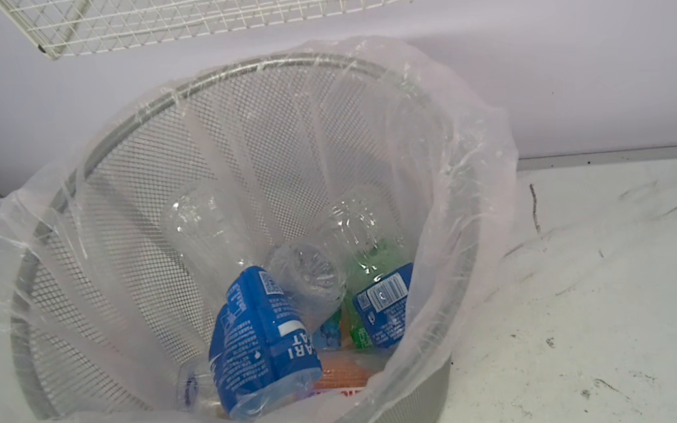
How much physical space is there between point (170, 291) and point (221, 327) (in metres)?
0.08

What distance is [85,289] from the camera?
29.5cm

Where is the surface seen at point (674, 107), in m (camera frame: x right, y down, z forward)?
(0.409, -0.118, 0.506)

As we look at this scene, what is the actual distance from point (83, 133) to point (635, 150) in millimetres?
755

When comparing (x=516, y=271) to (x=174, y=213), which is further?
(x=516, y=271)

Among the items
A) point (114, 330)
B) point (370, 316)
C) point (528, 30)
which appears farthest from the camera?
point (528, 30)

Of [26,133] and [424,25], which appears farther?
[26,133]

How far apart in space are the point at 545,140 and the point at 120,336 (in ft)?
1.73

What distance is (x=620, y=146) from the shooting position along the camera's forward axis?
562 mm

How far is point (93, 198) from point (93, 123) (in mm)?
387

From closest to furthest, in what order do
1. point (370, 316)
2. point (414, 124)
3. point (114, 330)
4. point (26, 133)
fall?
point (414, 124), point (114, 330), point (370, 316), point (26, 133)

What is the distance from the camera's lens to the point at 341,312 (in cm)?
37.3

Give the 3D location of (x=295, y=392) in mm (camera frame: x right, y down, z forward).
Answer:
(-25, 101, 258)

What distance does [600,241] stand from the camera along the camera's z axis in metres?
0.48

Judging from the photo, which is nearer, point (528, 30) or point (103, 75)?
point (528, 30)

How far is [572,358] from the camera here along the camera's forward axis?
1.373 ft

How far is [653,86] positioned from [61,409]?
2.008 feet

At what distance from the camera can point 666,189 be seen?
496 mm

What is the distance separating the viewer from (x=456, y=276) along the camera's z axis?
0.653 feet

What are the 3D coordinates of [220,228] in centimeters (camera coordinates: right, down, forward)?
(-10.0, 1.5, 39.4)

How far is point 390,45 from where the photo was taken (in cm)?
28.7

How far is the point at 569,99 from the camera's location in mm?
517

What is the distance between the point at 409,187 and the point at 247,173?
0.472 feet
